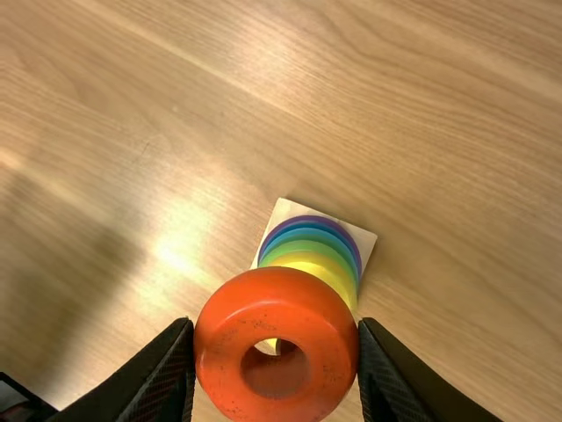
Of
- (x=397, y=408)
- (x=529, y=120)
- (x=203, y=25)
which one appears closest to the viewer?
(x=397, y=408)

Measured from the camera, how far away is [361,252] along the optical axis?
0.871ft

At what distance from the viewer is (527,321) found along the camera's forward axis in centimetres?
27.2

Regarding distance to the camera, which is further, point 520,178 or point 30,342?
point 30,342

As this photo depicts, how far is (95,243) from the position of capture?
0.311 metres

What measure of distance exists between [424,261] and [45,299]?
344 mm

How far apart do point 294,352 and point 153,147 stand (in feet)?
0.846

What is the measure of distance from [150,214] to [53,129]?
0.125 meters

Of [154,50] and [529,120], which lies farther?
[154,50]

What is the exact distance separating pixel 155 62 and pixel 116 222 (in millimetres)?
149

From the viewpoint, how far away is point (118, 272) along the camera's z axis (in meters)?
0.309

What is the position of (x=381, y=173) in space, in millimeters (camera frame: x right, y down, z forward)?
(88, -32, 283)

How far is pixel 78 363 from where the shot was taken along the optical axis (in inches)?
12.35

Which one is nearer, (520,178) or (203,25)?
(520,178)

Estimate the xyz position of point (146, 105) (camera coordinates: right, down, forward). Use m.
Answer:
(-0.116, -0.097, 0.306)

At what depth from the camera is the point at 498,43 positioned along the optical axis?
0.894 feet

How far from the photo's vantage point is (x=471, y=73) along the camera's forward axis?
10.83 inches

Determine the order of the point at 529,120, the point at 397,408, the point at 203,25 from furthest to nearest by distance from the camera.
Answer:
the point at 203,25, the point at 529,120, the point at 397,408

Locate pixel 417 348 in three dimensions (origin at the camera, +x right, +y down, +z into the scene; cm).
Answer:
(11.8, 11.3, 28.1)

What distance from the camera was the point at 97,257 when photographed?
311 mm

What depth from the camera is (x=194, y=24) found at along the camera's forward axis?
0.300 metres

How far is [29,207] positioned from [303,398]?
339 millimetres

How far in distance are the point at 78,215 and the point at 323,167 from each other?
22.8 centimetres
